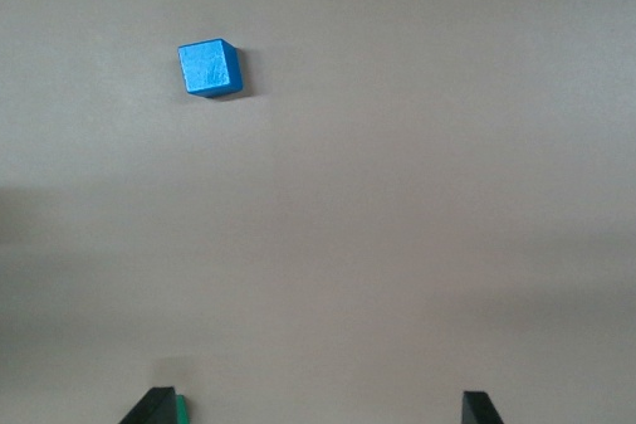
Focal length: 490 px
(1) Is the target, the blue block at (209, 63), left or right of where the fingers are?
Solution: I'm going with left.
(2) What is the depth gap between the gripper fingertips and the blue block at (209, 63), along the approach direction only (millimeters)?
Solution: About 366 mm, forward only.
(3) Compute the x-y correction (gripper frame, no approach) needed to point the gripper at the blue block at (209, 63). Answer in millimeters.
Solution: Go 139 mm to the left and 188 mm up.
